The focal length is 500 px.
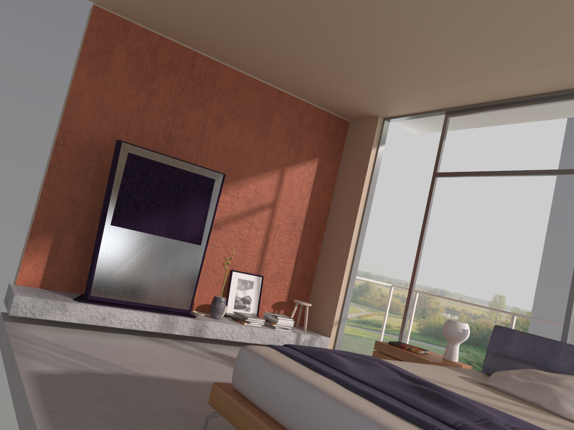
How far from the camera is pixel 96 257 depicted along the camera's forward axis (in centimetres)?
471

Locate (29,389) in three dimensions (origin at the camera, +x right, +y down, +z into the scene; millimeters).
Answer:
(-1517, 1032, 2928)

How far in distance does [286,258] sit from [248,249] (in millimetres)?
591

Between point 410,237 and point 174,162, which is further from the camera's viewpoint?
point 410,237

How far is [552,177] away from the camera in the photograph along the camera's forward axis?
889 inches

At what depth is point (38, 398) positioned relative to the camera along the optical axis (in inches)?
111

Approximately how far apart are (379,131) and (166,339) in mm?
3637

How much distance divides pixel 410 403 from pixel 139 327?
331 centimetres

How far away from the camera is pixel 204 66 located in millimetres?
5685

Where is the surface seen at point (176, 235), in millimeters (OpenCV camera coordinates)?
(-1140, 218, 5144)

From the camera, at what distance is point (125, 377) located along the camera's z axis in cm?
359

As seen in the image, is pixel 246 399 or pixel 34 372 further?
pixel 34 372

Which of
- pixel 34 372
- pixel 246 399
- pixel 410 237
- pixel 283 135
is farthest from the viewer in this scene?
pixel 410 237

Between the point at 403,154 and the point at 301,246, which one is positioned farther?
the point at 403,154

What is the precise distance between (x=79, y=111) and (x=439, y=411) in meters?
4.38

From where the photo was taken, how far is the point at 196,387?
3.75 m

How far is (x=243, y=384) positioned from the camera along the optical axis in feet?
8.82

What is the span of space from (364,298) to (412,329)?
2.54m

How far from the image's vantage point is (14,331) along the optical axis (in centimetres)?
413

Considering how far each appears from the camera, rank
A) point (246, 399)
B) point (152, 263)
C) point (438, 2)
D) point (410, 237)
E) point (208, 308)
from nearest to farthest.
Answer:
point (246, 399), point (438, 2), point (152, 263), point (208, 308), point (410, 237)

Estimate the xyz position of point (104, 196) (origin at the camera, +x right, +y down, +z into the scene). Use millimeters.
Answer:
(-1891, -189, 5153)

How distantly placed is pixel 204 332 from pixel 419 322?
61.8 feet

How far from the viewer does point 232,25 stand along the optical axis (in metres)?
4.78
